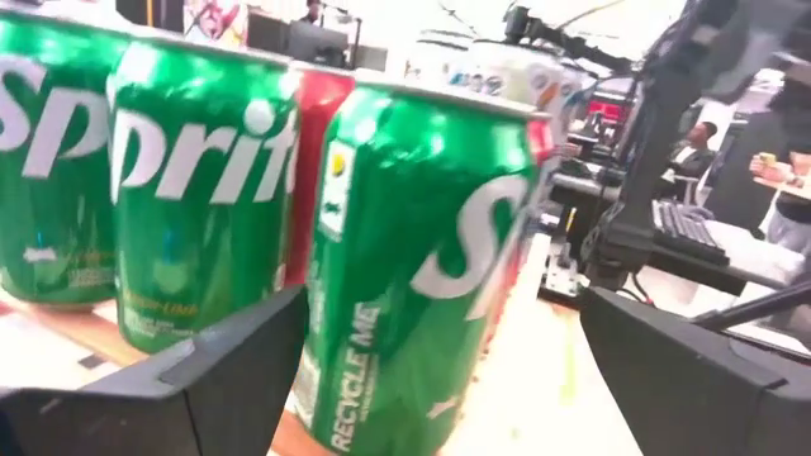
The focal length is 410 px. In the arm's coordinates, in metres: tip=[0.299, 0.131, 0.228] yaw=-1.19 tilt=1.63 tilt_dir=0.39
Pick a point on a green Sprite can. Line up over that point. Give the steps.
Green Sprite can: pixel (60, 55)
Spot straight below the gripper: (447, 303)
Offset right in the picture ≈ -0.144 m
Offset up in the picture ≈ 0.057 m
Picture right, in the arm's axes = (cos(yaw), sin(yaw)) = (cos(-1.19), sin(-1.19)) = (0.372, -0.928)
Picture up, in the arm's axes = (-sin(yaw), cos(yaw)) = (0.928, 0.372)
Move = offset right × picture right + offset up × picture up = -0.144 × (0.372, -0.928) + 0.057 × (0.928, 0.372) = (-0.001, 0.155) m
Goal = tip + move = (0.299, 0.131) + (-0.001, 0.155) = (0.298, 0.286) m
Length of the move = √((-0.001)² + 0.155²) = 0.155 m
Lined up before the move (within 0.02 m)? 0.155 ≥ 0.02, so no
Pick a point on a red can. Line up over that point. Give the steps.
Red can: pixel (327, 84)
Spot straight below the gripper: (447, 303)
Offset right in the picture ≈ -0.058 m
Offset up in the picture ≈ 0.102 m
Picture right, in the arm's axes = (cos(yaw), sin(yaw)) = (cos(-1.19), sin(-1.19)) = (0.372, -0.928)
Picture up, in the arm's axes = (-sin(yaw), cos(yaw)) = (0.928, 0.372)
Move = offset right × picture right + offset up × picture up = -0.058 × (0.372, -0.928) + 0.102 × (0.928, 0.372) = (0.073, 0.092) m
Goal = tip + move = (0.299, 0.131) + (0.073, 0.092) = (0.372, 0.223) m
Length of the move = √(0.073² + 0.092²) = 0.117 m
Lined up before the move (within 0.02 m)? 0.117 ≥ 0.02, so no
